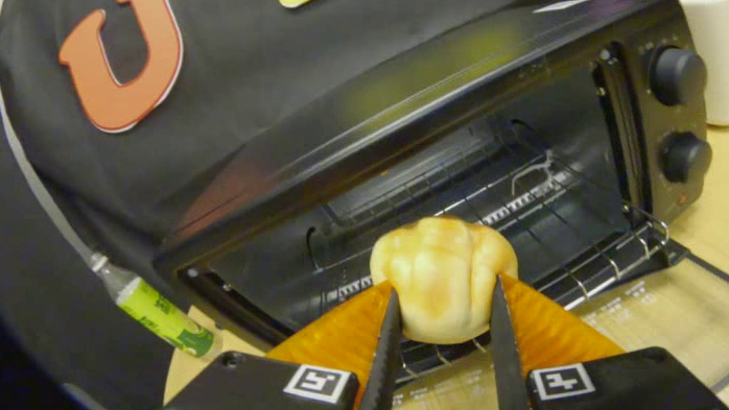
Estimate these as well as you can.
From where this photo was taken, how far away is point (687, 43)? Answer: 94 mm
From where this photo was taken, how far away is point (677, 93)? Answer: 101 mm
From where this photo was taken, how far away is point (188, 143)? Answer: 517 mm
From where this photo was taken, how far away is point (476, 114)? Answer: 114 mm
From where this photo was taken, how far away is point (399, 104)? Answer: 139 mm
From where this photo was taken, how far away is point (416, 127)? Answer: 117 mm
